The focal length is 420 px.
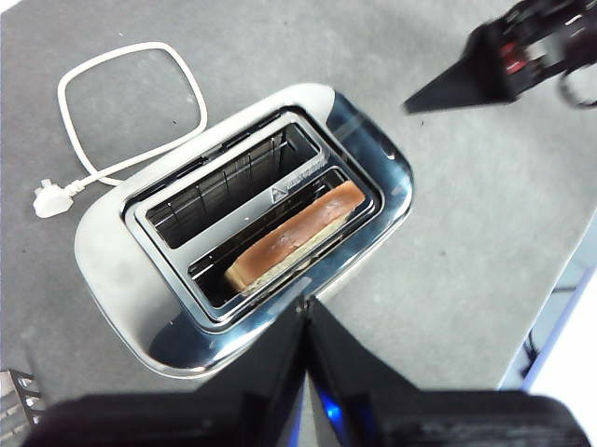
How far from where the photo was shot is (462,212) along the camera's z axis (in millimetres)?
541

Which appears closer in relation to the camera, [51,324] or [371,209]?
[371,209]

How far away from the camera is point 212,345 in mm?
279

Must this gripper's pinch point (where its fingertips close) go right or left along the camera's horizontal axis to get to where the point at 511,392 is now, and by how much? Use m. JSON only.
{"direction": "right", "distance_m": 0.028}

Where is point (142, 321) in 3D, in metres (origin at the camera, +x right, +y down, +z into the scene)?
(-0.107, 0.064, 0.279)

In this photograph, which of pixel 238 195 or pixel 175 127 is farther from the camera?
pixel 175 127

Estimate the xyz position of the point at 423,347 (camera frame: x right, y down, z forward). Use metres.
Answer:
(0.132, 0.139, 0.474)

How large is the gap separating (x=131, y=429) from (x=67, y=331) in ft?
1.507

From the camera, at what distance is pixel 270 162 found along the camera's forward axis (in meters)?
0.389

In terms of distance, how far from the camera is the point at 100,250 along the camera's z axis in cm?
29.3

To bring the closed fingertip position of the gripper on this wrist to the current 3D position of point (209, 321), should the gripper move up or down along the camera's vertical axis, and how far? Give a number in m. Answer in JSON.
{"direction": "down", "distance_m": 0.038}

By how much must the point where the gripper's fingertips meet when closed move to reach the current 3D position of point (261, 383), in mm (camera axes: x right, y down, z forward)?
(-8, 4, -52)

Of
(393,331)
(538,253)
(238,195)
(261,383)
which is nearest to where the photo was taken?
(261,383)

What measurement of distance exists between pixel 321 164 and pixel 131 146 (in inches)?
11.65

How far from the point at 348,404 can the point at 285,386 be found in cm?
2.3

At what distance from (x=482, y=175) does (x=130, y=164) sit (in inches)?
17.70

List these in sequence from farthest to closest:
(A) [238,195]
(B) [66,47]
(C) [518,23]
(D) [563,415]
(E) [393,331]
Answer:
(B) [66,47], (E) [393,331], (A) [238,195], (C) [518,23], (D) [563,415]

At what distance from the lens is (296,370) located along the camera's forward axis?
0.101m

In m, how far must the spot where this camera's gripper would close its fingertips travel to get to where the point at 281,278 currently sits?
0.166

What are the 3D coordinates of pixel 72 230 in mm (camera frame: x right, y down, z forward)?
(-264, 7, 481)

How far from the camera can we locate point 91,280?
0.286m

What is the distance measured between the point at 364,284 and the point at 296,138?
20.8cm

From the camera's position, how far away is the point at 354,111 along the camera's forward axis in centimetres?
36.1

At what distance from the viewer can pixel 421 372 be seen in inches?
18.29

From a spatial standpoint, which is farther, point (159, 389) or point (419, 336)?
point (419, 336)

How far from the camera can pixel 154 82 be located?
562 mm

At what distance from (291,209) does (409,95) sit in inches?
13.74
